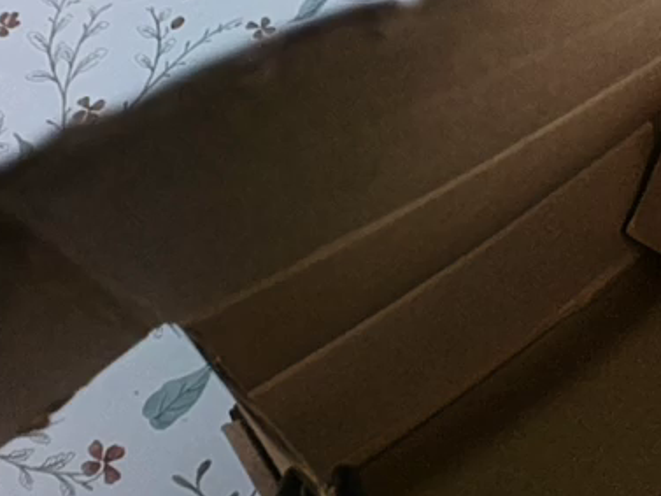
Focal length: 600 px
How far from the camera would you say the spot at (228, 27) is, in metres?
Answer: 0.250m
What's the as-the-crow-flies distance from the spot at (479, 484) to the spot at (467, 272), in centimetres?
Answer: 7.0cm
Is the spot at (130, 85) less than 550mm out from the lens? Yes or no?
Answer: Yes
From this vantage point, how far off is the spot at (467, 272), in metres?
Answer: 0.174m
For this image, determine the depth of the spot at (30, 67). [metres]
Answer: 0.238m
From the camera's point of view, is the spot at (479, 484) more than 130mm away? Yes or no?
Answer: Yes
